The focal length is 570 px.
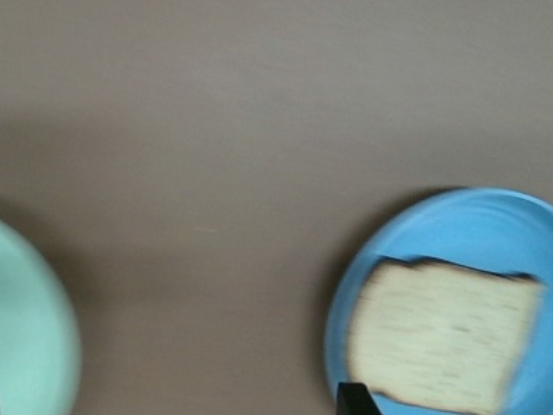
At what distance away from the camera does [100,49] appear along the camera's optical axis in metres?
0.326

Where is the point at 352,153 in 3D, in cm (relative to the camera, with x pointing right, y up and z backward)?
(4.9, 3.6, -38.5)

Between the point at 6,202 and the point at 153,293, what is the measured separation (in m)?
0.108

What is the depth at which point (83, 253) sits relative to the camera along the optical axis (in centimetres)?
34.7

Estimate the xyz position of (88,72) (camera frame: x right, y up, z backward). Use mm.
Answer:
(-112, 80, -327)

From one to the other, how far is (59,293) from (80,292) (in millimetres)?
25

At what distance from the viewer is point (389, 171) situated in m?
0.395

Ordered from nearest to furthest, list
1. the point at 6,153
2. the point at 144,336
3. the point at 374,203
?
1. the point at 6,153
2. the point at 144,336
3. the point at 374,203

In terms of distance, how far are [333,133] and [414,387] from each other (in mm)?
183

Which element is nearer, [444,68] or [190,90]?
[190,90]

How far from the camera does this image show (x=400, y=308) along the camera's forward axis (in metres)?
0.394

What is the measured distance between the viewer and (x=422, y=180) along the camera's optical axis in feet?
1.325

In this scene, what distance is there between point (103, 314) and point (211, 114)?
145 millimetres

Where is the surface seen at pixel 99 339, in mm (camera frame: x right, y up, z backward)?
(-114, -85, -360)

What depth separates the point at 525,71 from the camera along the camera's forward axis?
0.409m

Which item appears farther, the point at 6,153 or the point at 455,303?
the point at 455,303

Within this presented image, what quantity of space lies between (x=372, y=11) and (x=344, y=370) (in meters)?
0.236

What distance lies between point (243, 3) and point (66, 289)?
0.209 m

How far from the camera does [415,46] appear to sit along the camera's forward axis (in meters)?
0.382

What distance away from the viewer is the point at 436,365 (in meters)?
0.409

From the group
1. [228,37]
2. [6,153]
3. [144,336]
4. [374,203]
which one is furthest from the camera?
[374,203]

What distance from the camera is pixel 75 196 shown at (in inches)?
13.32

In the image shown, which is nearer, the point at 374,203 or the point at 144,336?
the point at 144,336
